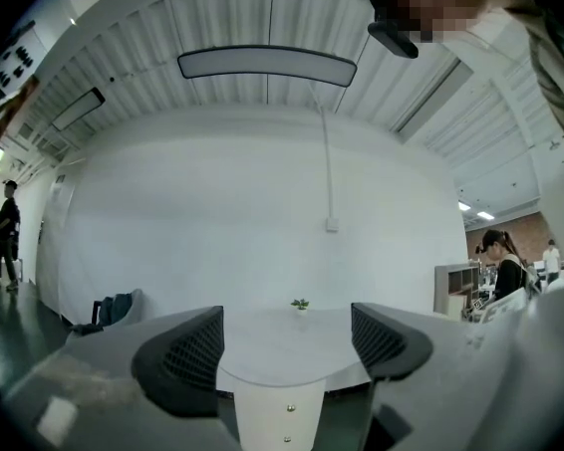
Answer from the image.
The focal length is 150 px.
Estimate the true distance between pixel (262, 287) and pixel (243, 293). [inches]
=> around 4.8in
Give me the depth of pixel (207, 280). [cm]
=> around 85.8cm
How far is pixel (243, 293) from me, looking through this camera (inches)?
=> around 33.8in
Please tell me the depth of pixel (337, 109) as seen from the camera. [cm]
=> around 123.7cm
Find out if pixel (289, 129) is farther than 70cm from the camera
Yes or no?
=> yes
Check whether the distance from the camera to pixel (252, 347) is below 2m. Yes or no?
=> yes
